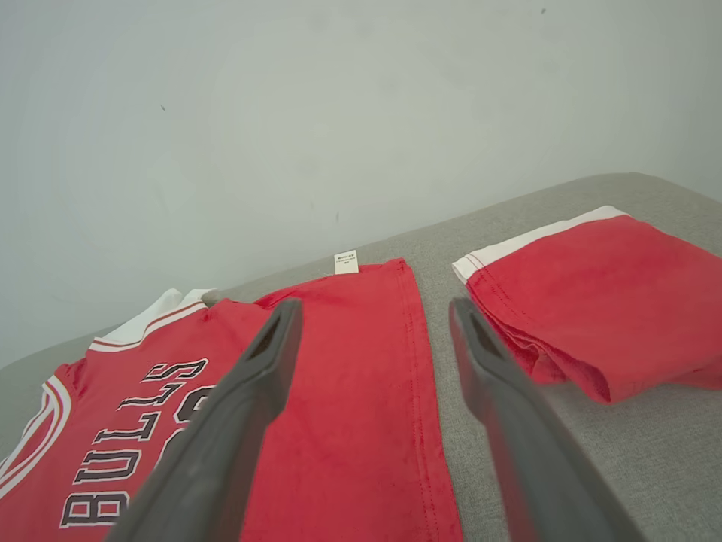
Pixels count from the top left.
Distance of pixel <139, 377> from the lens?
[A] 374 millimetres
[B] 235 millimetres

A

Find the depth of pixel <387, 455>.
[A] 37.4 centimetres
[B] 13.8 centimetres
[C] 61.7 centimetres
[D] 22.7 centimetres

D

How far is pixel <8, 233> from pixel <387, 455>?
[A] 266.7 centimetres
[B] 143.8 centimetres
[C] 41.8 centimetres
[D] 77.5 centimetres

D

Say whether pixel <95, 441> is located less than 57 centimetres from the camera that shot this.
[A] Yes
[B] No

A

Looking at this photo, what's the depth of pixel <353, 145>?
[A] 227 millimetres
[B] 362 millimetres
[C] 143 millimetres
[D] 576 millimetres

D

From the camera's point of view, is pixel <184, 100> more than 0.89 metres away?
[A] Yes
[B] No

B

